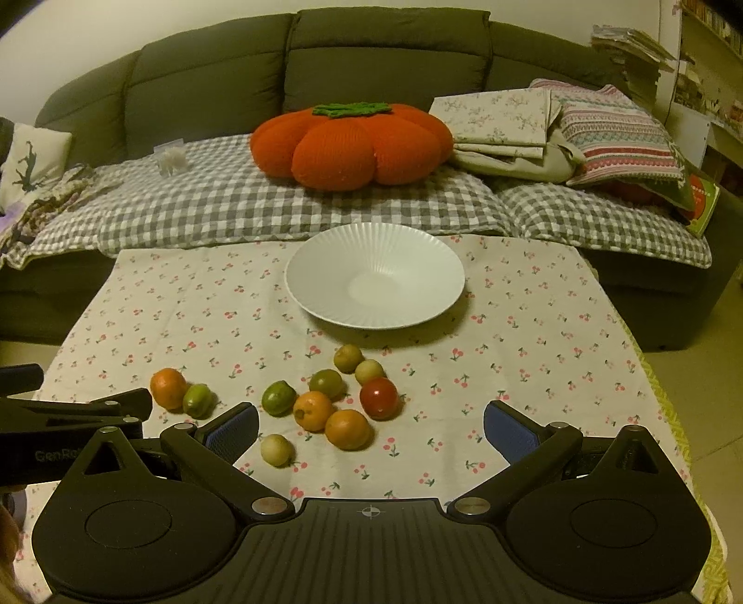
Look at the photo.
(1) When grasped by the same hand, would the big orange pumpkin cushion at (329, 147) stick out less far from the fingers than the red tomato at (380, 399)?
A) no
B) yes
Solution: A) no
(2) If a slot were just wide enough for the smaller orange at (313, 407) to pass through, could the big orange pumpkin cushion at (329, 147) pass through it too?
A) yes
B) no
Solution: B) no
